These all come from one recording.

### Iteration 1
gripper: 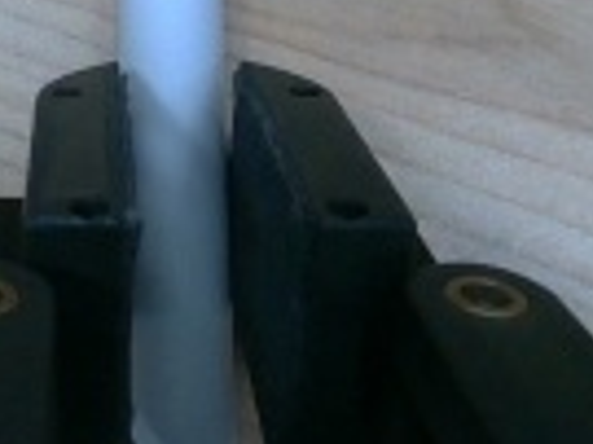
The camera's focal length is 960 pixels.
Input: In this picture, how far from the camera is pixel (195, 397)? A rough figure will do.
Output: 9 centimetres

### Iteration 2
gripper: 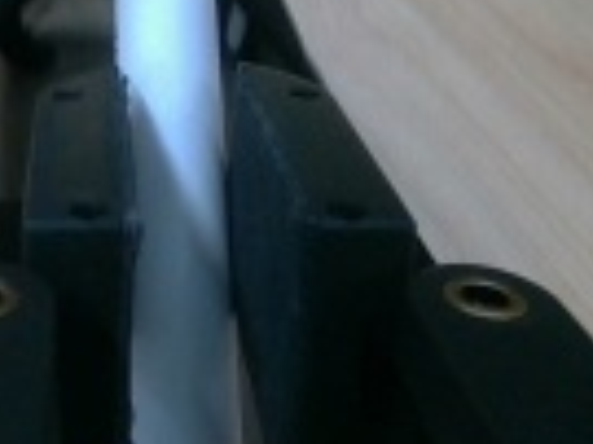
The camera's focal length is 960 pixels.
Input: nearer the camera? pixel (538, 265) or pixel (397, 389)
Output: Pixel (397, 389)
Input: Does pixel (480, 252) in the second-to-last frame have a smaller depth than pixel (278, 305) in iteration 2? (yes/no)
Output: No

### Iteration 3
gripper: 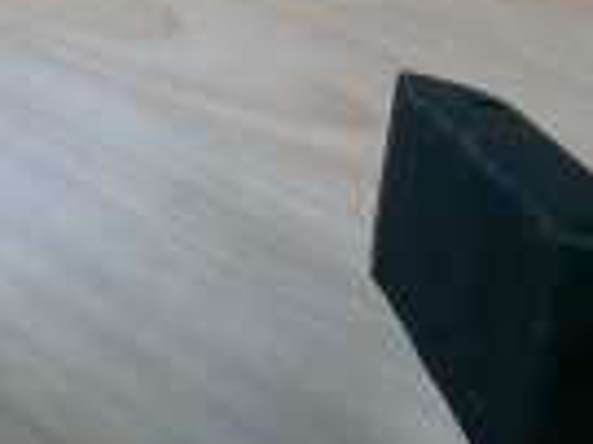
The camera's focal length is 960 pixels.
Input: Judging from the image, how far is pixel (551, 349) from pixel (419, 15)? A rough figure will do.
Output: 16 centimetres
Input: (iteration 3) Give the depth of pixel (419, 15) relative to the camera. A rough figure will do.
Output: 23 centimetres
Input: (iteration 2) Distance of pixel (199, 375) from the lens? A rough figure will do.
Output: 9 centimetres
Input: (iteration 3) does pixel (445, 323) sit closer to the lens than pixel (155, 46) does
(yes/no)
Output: Yes
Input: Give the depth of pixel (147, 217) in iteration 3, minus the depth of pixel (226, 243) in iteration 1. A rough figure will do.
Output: 10 centimetres
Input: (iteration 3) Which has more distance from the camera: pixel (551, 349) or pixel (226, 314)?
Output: Pixel (226, 314)
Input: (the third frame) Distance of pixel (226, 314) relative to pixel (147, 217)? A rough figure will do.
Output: 3 centimetres
